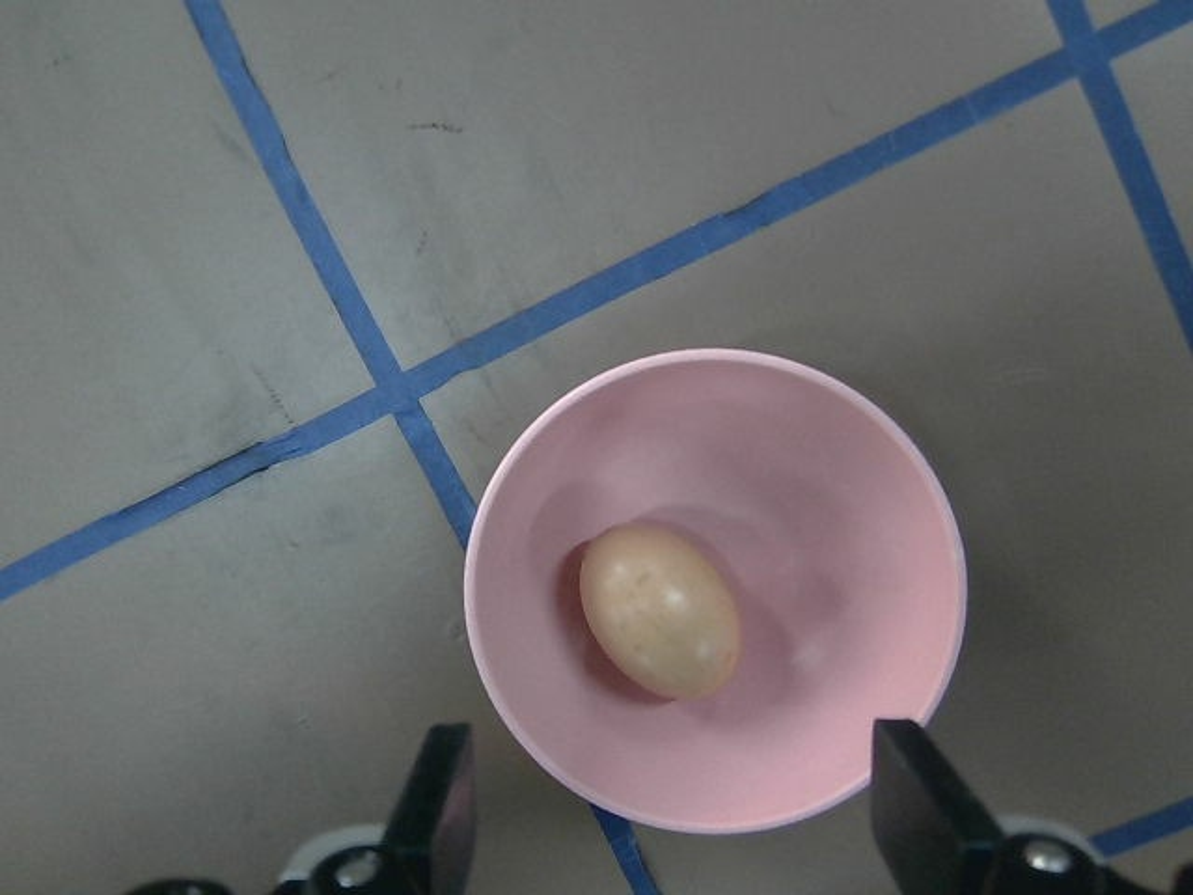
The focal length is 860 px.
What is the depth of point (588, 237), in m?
0.265
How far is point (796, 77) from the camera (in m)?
0.254
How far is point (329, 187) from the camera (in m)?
0.270
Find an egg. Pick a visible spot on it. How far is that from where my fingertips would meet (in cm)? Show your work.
Where the fingertips would meet: at (668, 760), depth ≈ 16.0 cm
Egg: at (660, 610), depth ≈ 24.5 cm
Ahead = object depth - fingertip depth = 24.5 - 16.0 = 8.5 cm
Right of the fingertips ≈ 0.4 cm
Down from the fingertips ≈ -1.2 cm
Distance = √(ahead² + right² + down²) = √(8.5² + 0.4² + (-1.2)²) = 8.6 cm
